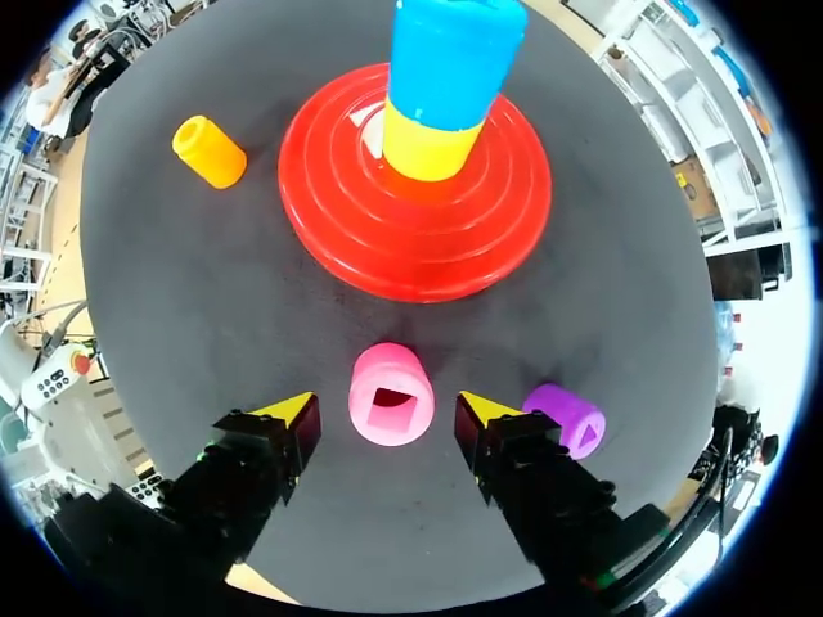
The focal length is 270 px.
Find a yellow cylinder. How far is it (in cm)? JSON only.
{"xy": [201, 144], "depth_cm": 10.6}
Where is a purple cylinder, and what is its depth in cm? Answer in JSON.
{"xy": [579, 417], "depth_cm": 10.7}
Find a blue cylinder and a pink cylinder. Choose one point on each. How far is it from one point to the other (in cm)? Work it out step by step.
Blue cylinder: pixel (461, 89), depth ≈ 6.7 cm
Pink cylinder: pixel (404, 391), depth ≈ 10.0 cm
Difference in the image plane ≈ 10.5 cm
Depth difference = 10.0 − 6.7 = 3.3 cm
Total distance = √(difference in the image plane² + depth difference²) = √(10.5² + 3.3²) = 11.0 cm
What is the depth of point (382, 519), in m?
0.150
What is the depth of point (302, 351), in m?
0.151
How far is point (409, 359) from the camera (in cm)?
13.0
